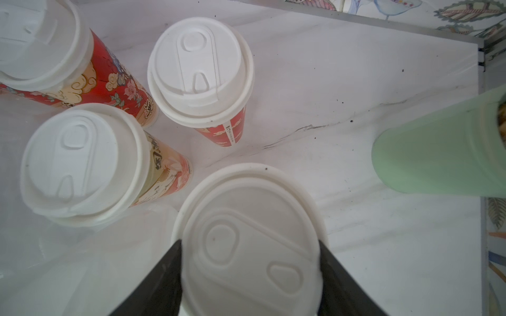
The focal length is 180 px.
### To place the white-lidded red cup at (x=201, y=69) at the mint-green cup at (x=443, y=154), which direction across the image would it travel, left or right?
right

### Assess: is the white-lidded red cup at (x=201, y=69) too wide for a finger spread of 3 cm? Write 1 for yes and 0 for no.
1

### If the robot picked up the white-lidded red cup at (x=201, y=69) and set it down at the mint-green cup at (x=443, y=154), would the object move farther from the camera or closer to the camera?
farther

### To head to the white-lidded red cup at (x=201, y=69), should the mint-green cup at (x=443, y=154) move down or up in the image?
up

